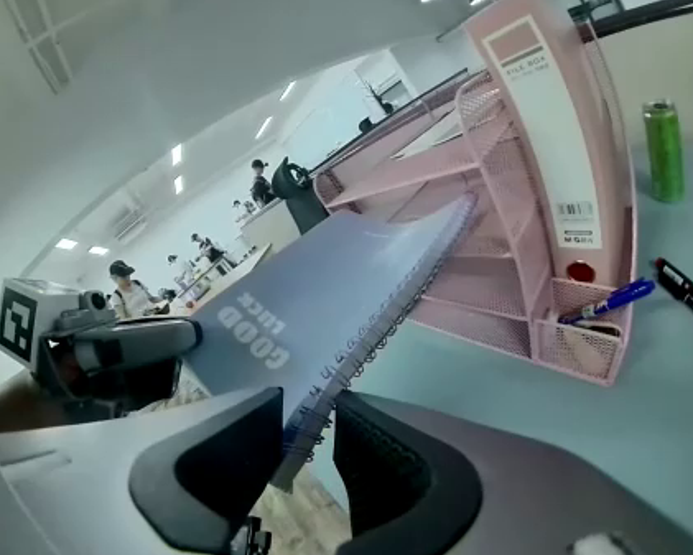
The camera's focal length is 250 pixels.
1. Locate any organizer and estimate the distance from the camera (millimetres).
(525, 186), 188mm
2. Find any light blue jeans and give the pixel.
no light blue jeans in this image
